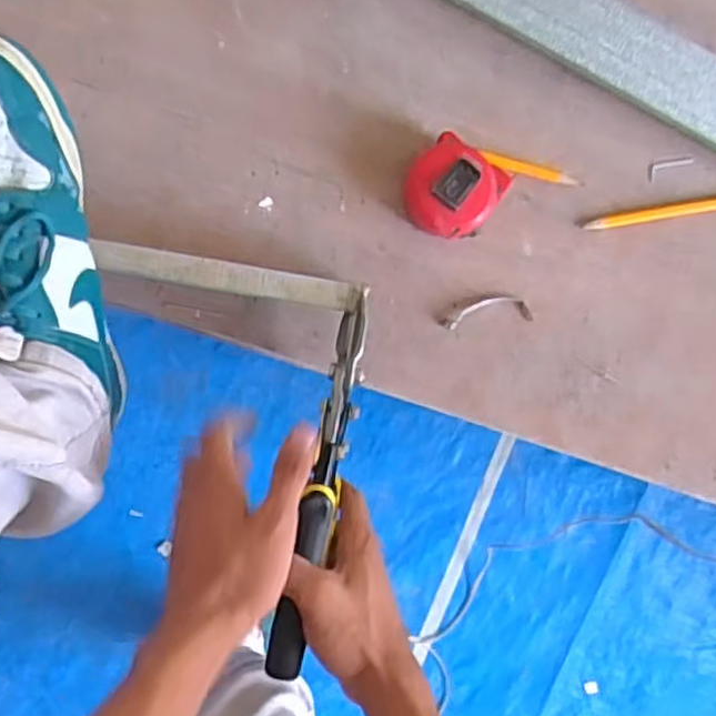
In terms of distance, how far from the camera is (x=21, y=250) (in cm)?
44.3

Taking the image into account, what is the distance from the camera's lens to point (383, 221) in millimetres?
577

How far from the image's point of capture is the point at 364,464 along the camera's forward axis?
1.306 metres

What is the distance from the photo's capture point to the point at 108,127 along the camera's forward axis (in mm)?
555

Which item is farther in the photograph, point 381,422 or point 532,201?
point 381,422

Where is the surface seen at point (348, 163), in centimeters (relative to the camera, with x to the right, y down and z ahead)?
(-0.7, -14.0, 57.4)

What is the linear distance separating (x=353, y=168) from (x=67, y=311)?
8.95 inches

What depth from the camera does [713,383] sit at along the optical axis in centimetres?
60.6

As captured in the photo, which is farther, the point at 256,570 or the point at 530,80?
the point at 530,80

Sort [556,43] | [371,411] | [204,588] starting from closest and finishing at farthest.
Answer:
[204,588], [556,43], [371,411]

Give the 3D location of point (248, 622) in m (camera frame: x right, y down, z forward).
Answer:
(-0.058, 0.140, 0.419)

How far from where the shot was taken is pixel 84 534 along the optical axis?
1317 mm

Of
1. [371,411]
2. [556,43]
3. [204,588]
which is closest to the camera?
[204,588]

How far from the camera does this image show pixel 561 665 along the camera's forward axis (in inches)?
53.28

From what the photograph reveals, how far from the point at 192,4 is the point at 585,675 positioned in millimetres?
1234

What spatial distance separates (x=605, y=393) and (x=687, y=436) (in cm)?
7.3

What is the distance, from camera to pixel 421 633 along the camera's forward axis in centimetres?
132.5

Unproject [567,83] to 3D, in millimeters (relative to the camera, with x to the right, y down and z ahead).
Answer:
(156, -203, 590)

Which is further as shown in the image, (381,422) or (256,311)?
(381,422)

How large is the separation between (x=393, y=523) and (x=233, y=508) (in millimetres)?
905

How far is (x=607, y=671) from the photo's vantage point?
1.359 m

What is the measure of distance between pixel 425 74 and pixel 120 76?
0.217m

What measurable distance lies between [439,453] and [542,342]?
2.516 feet
